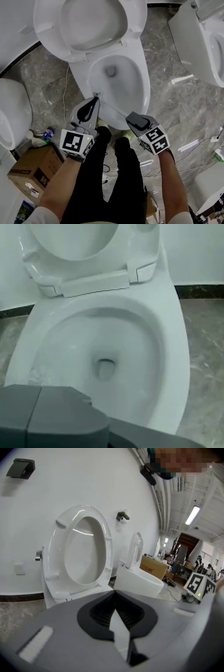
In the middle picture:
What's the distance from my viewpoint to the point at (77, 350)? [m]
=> Approximately 0.463m
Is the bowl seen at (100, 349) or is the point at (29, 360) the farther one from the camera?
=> The bowl seen at (100, 349)
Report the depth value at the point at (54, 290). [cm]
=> Approximately 37.1cm
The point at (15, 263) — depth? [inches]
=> Approximately 26.3in
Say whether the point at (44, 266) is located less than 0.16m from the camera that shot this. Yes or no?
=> No
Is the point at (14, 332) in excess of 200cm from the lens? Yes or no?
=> No
